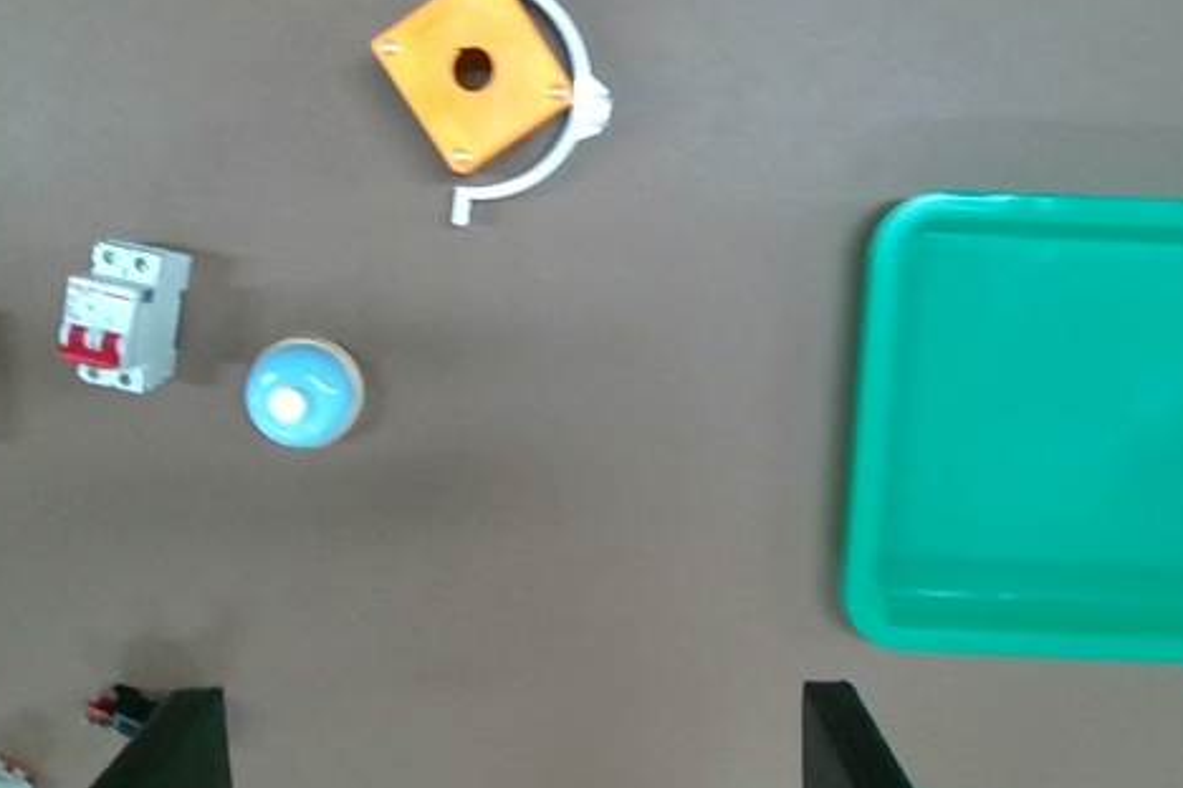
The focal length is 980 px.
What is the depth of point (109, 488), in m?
0.589
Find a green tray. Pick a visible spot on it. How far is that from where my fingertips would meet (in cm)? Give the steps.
Where the fingertips would meet: pixel (515, 703), depth ≈ 16.4 cm
Green tray: pixel (1121, 400), depth ≈ 56.6 cm
Forward = object depth - fingertip depth = 56.6 - 16.4 = 40.2 cm
Right of the fingertips ≈ 32.6 cm
Down from the fingertips ≈ -2.9 cm
Total distance = √(forward² + right² + down²) = √(40.2² + 32.6² + (-2.9)²) = 51.8 cm
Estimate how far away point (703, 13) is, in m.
0.537
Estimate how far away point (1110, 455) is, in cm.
57.1
